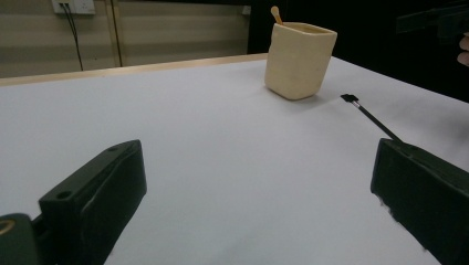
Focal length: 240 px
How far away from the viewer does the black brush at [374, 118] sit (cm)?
38.4

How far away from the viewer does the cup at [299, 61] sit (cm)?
36.5

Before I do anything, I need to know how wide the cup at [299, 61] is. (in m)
0.098

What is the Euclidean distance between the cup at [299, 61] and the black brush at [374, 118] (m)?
0.155

